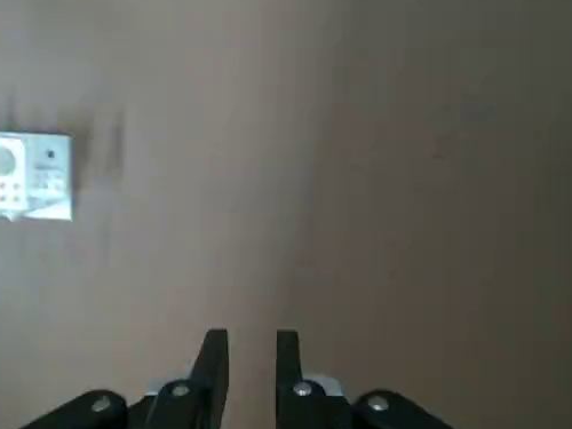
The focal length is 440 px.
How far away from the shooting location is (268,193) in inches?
20.43

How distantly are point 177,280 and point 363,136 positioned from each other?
281 millimetres

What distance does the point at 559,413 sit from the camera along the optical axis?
0.573 m

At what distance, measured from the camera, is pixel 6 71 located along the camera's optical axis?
0.492 meters

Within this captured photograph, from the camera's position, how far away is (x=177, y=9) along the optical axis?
47.5cm

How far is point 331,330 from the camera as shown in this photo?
55.5 cm

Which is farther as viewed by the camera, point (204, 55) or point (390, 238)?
point (390, 238)

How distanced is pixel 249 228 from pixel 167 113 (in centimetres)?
16.3

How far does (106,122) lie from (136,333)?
26.3cm

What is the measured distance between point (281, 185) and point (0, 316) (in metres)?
0.397

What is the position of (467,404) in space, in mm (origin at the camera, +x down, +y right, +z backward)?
(241, 230, -573)

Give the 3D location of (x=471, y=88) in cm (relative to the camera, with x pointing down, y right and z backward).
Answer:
(-14.0, 20.7, -48.9)

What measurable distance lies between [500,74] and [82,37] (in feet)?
1.535

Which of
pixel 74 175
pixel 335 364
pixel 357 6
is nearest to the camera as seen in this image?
pixel 357 6

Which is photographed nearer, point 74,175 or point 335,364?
point 74,175

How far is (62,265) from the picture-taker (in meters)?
0.543

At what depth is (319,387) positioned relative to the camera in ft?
0.363

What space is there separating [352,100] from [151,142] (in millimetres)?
236

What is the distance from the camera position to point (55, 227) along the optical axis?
532 mm

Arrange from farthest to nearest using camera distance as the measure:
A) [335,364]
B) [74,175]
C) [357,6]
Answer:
[335,364], [74,175], [357,6]

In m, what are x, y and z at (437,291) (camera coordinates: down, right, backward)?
(0.092, 0.183, -0.541)

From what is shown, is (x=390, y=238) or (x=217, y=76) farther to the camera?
(x=390, y=238)

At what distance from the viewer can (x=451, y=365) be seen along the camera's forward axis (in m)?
0.562
